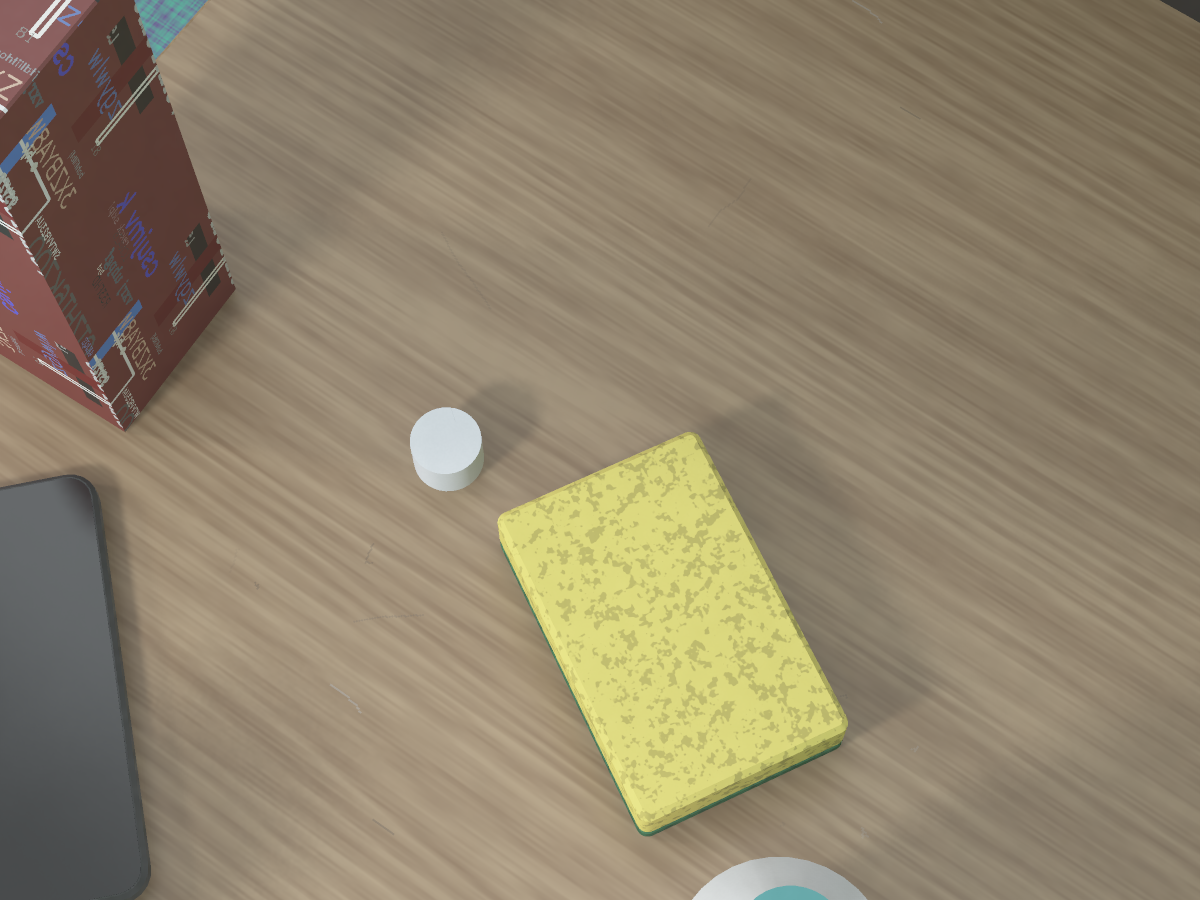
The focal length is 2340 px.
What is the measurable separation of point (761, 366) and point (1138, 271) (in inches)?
5.47

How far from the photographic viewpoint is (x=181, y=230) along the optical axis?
0.760 metres

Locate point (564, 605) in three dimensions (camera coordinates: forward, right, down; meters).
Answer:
(0.758, -0.011, 0.050)

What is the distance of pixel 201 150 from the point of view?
2.782ft

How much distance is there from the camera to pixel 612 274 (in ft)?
2.719

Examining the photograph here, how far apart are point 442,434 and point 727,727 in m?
0.140

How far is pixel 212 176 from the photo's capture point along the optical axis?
844mm

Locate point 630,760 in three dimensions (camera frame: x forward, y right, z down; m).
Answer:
(0.739, 0.010, 0.098)

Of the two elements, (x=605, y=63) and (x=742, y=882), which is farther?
(x=605, y=63)

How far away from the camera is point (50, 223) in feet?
2.225

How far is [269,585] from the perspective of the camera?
2.583ft

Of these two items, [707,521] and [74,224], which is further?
[707,521]

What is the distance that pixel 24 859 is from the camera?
2.446ft

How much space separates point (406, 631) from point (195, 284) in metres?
0.138

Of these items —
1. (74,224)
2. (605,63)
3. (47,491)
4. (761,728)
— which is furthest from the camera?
(605,63)

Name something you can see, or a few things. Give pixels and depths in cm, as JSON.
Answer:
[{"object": "sponge", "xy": [671, 633], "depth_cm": 75.4}]

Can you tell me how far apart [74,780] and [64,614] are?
0.185 ft

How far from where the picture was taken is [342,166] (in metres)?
0.845
